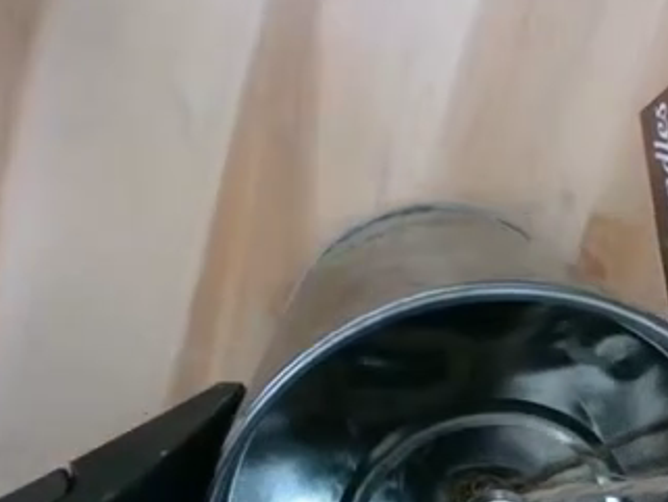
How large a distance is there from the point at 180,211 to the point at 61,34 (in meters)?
0.048

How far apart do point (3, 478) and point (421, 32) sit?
0.158 meters

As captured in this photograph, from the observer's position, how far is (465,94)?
0.178 m

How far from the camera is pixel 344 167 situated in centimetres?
17.8

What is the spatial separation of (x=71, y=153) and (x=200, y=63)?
3.8cm

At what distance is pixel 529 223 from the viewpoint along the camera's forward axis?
185 millimetres

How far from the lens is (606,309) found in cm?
7.7

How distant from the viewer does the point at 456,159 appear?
180 mm

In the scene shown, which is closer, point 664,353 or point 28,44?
point 664,353

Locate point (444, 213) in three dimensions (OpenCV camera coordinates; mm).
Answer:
(30, -10, 178)

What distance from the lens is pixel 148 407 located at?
18.4 centimetres

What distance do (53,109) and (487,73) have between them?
4.23 inches

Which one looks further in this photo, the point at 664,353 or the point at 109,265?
the point at 109,265

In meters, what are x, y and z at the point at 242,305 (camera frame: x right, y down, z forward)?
(-0.023, 0.014, 0.182)

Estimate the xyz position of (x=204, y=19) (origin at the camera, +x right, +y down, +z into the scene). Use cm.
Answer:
(-3.0, -5.5, 17.0)

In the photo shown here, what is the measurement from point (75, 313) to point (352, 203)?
0.075 metres

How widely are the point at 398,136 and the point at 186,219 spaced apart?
0.191 ft

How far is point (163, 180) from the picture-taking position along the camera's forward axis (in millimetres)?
175

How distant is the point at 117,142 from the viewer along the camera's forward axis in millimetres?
173

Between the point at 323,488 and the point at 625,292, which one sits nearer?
the point at 323,488

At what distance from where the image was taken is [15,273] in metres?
0.175
